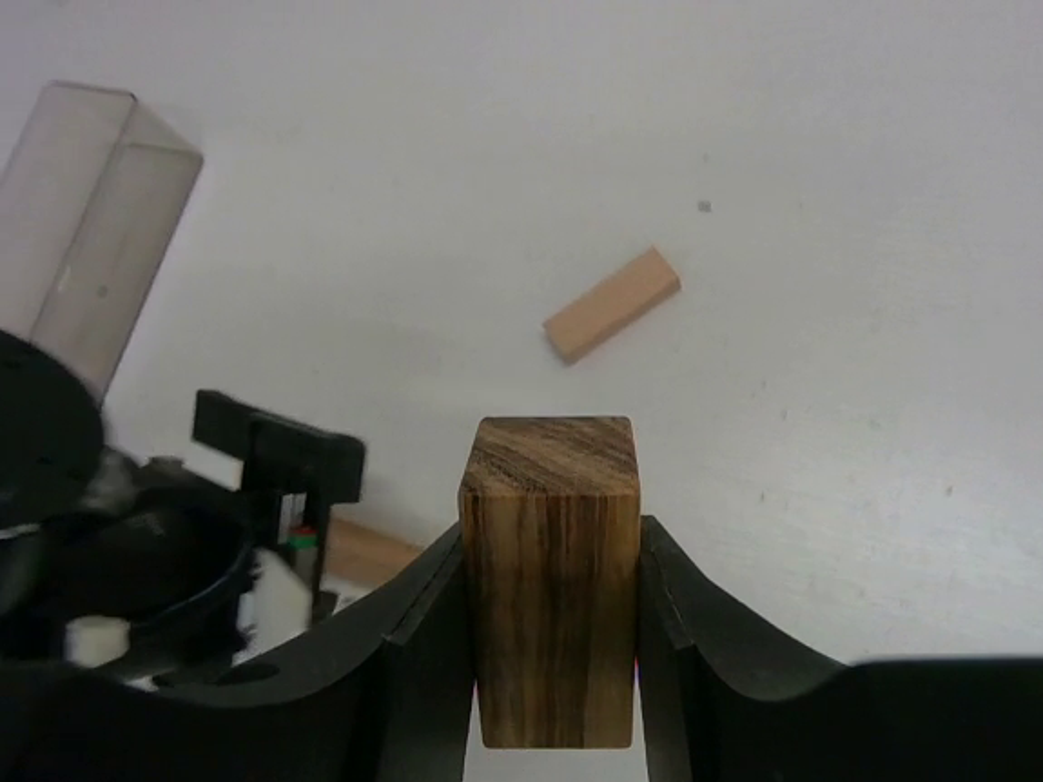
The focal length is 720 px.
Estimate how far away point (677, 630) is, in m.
0.087
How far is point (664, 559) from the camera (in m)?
0.114
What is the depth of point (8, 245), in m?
0.505
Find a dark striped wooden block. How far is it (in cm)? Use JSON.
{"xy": [552, 599], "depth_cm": 12.6}
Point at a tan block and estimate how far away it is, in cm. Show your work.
Position in the image: (610, 305)
Edges: (550, 347), (670, 265)
Span in pixels = √((670 - 550)² + (347 - 265)²) = 145 px
Actual span ≈ 7.7 cm
Distance from the camera = focal length × actual span / span in pixels = 720 × 7.7 / 145 = 38.2 cm
